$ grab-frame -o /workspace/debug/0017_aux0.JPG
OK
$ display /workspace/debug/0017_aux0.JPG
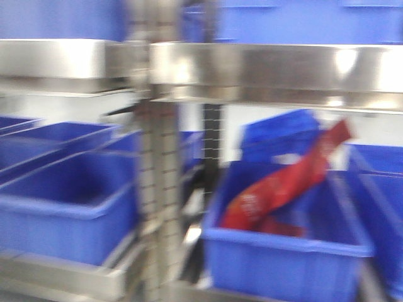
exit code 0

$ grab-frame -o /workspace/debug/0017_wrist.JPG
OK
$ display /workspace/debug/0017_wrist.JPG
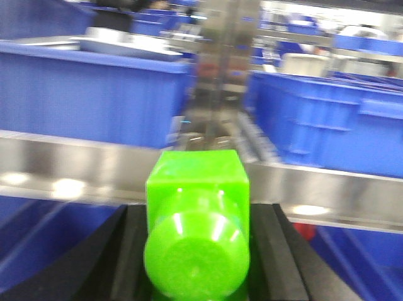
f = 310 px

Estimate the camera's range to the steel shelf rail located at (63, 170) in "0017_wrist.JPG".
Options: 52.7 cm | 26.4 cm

52.7 cm

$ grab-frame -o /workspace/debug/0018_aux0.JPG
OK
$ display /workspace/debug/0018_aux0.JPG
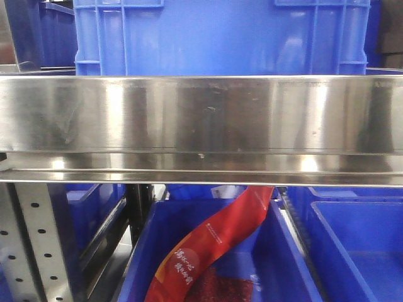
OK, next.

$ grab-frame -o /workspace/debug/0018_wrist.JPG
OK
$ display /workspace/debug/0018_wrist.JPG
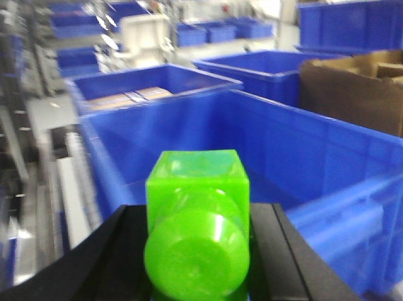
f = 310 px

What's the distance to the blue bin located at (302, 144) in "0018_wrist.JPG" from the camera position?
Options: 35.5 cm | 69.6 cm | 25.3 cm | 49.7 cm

49.7 cm

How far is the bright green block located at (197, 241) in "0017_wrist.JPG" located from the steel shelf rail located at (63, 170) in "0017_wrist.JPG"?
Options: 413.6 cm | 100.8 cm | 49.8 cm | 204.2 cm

49.8 cm

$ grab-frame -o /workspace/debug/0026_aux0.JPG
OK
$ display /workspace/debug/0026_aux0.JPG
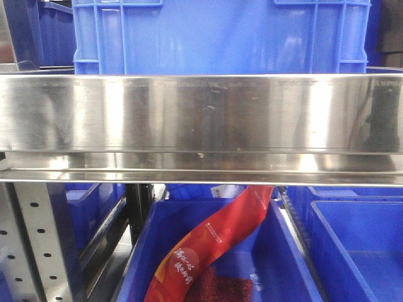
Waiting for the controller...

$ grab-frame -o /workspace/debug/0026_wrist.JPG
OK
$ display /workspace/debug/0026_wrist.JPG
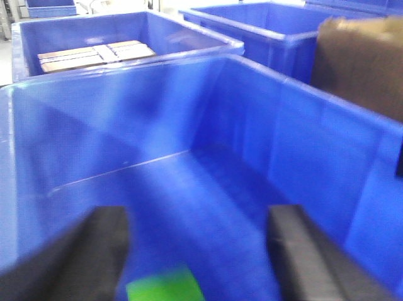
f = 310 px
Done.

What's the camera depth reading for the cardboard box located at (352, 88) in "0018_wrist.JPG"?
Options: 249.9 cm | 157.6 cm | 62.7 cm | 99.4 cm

62.7 cm

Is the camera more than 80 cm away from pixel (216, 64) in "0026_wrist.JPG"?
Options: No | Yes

No

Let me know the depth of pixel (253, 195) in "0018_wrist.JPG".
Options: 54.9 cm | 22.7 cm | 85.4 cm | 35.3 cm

54.9 cm

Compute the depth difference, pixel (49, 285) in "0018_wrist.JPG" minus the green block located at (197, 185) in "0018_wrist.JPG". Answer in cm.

-2.0 cm

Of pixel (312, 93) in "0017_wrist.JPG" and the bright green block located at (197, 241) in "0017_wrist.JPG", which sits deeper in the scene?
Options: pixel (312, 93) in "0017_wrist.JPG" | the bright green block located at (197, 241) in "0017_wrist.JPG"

pixel (312, 93) in "0017_wrist.JPG"

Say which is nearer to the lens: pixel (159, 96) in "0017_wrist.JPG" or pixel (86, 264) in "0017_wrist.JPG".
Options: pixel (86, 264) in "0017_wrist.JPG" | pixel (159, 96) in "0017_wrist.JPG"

pixel (86, 264) in "0017_wrist.JPG"

